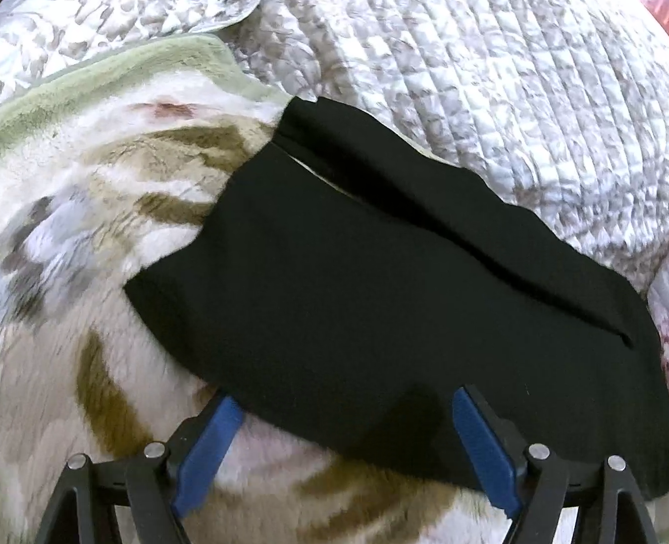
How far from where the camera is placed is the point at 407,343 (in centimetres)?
13.6

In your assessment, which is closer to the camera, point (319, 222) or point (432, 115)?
point (319, 222)

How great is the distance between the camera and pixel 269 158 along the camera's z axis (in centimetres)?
18.6

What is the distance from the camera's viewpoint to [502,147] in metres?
0.340

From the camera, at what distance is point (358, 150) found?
20.2cm

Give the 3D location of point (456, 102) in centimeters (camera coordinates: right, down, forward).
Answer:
(15.2, -22.2, 32.4)

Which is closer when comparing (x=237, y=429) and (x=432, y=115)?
(x=237, y=429)

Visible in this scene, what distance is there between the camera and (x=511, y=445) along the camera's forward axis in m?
0.064

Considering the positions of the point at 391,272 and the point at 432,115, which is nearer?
the point at 391,272

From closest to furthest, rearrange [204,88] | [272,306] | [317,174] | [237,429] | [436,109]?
[237,429], [272,306], [317,174], [204,88], [436,109]

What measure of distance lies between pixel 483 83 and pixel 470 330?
0.345 m

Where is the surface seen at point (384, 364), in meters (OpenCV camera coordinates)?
(0.022, 0.040, 0.125)

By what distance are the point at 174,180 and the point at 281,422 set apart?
0.129m

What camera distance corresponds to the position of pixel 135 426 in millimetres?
81

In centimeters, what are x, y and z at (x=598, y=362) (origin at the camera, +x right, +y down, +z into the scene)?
(22.9, 7.1, 17.9)

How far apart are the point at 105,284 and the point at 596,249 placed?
618 mm

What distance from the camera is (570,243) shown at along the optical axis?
38.8cm

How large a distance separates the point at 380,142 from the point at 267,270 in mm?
164

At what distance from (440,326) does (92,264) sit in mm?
167

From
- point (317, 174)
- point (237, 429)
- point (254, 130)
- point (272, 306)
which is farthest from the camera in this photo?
point (317, 174)

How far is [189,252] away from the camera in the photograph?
12.5cm

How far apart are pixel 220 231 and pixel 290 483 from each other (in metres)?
0.115

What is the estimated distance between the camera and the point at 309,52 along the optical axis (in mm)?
316
